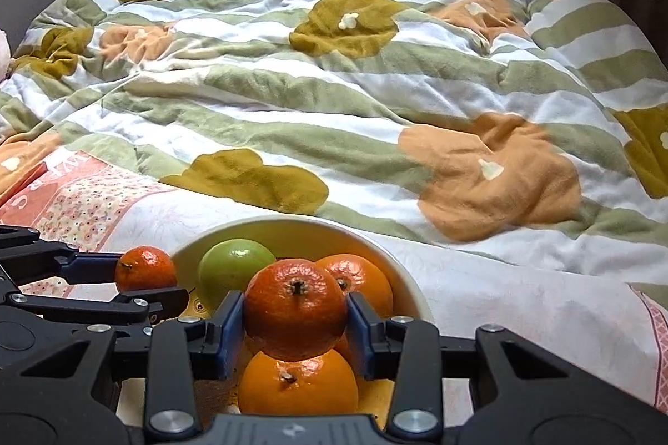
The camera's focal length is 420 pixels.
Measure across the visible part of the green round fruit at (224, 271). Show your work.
Physical size ~ 5.1 cm
Edges: (198, 298), (255, 242)
Apparent size = sqrt((255 - 198)**2 + (298 - 242)**2) = 80 px
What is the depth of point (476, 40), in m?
0.724
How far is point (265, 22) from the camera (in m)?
0.933
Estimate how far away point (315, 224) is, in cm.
27.2
